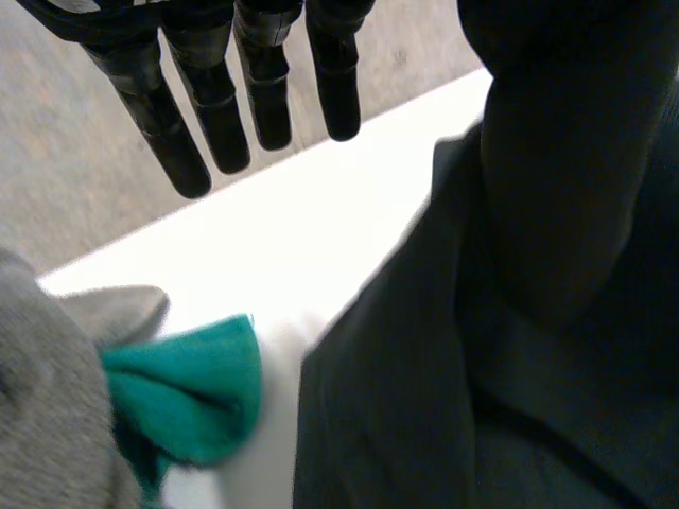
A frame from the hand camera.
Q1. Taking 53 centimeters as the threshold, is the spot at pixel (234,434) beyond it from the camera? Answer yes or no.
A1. No.

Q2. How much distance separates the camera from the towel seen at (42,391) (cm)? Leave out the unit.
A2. 14.9

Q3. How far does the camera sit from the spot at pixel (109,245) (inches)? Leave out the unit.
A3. 22.5

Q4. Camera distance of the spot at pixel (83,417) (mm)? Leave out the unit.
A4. 151

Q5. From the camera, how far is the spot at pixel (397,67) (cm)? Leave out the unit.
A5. 67.8

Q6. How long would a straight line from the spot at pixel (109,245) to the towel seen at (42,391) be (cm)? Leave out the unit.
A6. 47.5

